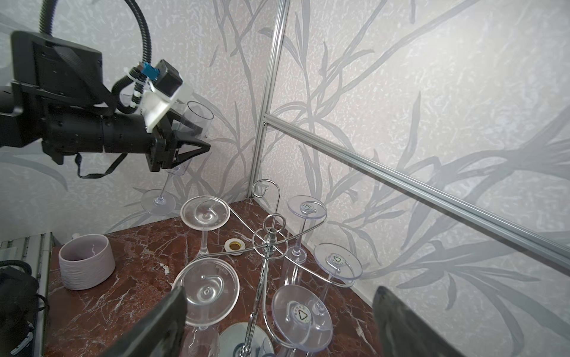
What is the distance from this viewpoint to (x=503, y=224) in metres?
0.410

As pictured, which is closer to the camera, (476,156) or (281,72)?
(476,156)

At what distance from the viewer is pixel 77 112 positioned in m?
0.259

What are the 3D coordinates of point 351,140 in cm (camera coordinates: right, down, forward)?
(24.4, -12.1, 66.4)

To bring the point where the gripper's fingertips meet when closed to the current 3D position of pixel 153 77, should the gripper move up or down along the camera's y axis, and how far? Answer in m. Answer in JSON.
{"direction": "up", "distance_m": 0.178}

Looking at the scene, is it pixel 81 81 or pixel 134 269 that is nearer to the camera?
pixel 81 81

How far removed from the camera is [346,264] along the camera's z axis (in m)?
0.292

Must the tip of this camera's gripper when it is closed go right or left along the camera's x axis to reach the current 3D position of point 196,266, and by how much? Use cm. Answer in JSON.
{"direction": "left", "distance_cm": 9.4}

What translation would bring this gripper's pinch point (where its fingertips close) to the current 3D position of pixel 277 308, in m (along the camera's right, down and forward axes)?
(0.001, 0.081, 0.124)

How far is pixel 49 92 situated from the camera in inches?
8.99

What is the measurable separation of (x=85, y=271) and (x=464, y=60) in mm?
989

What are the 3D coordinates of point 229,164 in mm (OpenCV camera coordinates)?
(-224, -69, 942)

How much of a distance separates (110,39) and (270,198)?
755 millimetres

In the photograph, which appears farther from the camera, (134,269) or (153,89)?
(134,269)

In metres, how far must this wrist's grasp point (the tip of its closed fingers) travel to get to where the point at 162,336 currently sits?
0.046

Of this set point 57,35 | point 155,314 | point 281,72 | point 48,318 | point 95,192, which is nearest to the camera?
point 155,314

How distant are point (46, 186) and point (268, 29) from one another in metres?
0.871

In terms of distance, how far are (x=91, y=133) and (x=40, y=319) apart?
45.0 centimetres

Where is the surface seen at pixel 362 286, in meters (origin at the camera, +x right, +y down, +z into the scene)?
(0.294, 0.348, 0.697)

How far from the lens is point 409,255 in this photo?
0.580 metres

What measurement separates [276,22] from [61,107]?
2.568ft

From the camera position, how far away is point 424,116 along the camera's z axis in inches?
20.24

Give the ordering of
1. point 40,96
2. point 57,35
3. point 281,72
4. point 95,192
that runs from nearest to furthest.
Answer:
point 40,96, point 57,35, point 95,192, point 281,72

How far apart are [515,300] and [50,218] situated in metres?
1.220

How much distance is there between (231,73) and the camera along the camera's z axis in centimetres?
76.8

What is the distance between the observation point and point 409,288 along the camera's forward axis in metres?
0.591

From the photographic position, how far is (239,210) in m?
0.923
